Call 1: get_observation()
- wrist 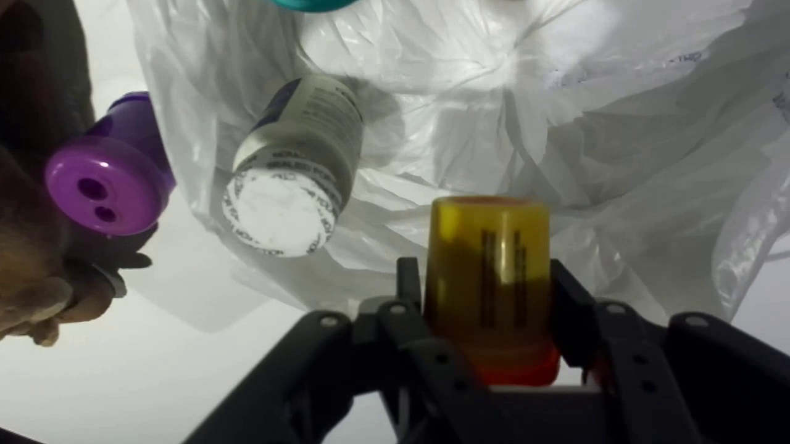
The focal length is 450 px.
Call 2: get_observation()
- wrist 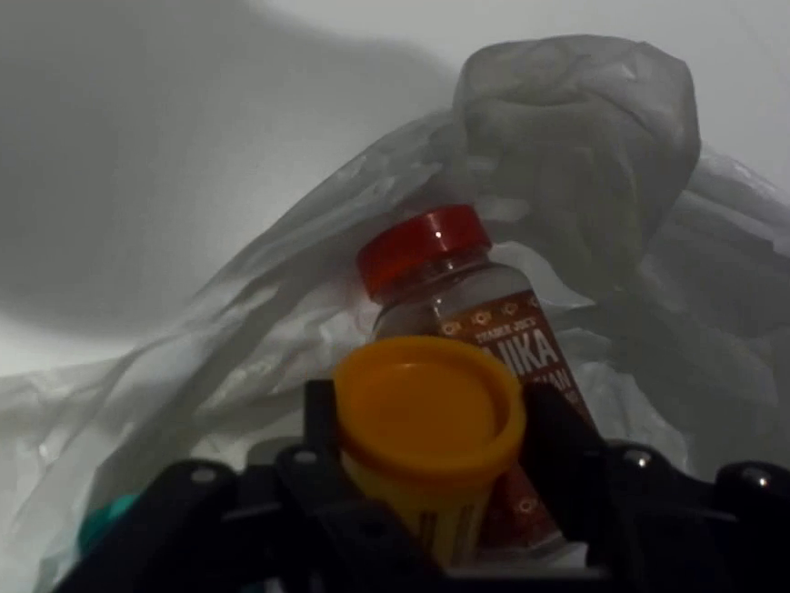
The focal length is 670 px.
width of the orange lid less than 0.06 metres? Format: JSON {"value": true}
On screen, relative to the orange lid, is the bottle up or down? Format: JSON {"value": "up"}
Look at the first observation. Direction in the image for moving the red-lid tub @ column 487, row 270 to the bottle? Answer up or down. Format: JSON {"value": "up"}
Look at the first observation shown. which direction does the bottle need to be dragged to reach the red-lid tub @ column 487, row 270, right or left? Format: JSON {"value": "right"}
